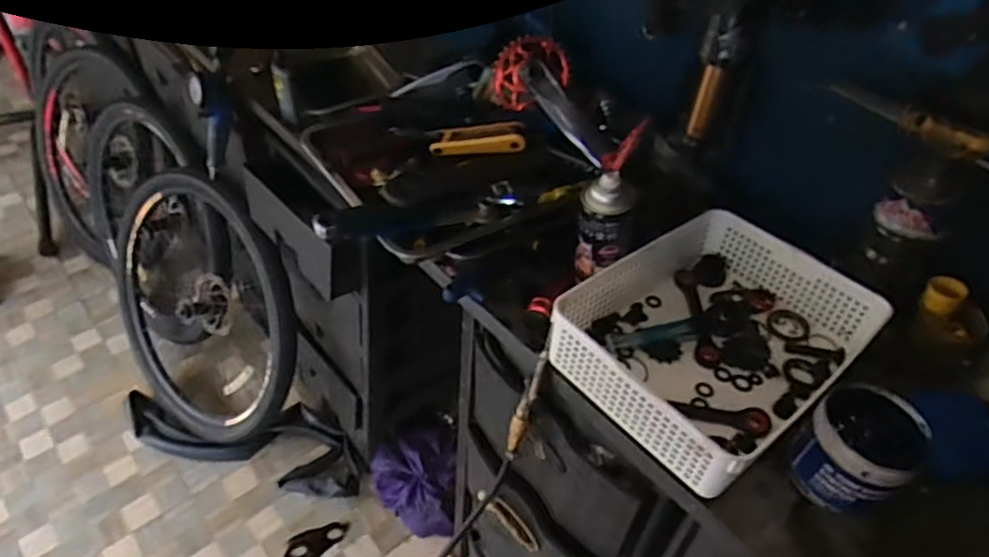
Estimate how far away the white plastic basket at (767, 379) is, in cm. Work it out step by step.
Opposite edges: (790, 243), (621, 429)
Real size ~ 28.4 cm
Size in the image = sqrt((790 - 621)**2 + (429 - 243)**2) = 251 px
Focal length ~ 650 px
Distance = focal length * real size / size in the image = 650 * 28.4 / 251 = 73.5 cm
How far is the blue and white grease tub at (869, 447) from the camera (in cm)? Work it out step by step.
Opposite edges: (892, 392), (830, 510)
Real size ~ 13.3 cm
Size in the image = sqrt((892 - 830)**2 + (510 - 392)**2) = 133 px
Distance = focal length * real size / size in the image = 650 * 13.3 / 133 = 65.0 cm
